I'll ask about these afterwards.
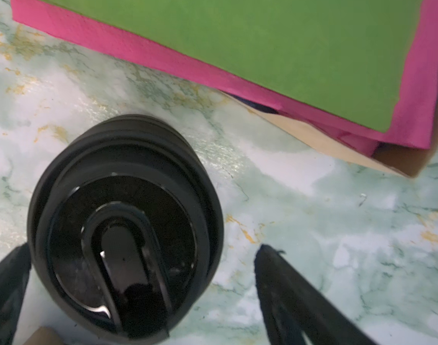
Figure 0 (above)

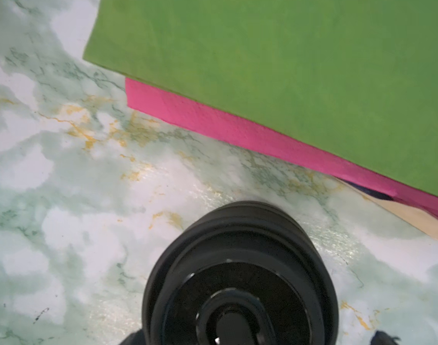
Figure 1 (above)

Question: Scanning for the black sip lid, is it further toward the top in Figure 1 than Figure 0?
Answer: No

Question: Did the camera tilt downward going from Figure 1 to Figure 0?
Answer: Yes

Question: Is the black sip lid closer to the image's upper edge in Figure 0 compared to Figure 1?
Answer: Yes

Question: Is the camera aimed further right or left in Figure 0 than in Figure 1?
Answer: Right

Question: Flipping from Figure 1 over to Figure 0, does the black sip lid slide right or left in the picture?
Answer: Left

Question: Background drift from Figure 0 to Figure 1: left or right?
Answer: Right

